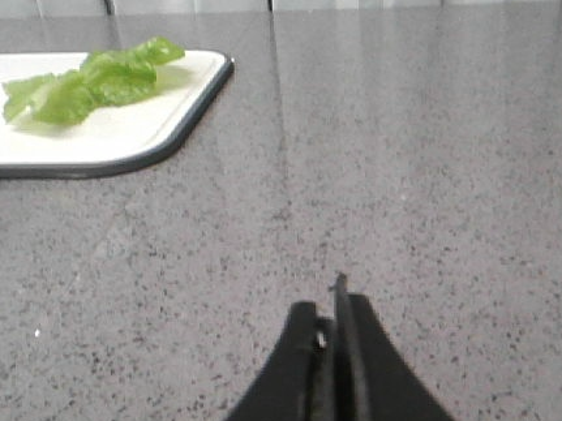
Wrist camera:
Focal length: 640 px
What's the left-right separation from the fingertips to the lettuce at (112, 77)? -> left by 15.9 centimeters
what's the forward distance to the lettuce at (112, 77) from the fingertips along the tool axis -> 37.4 centimeters
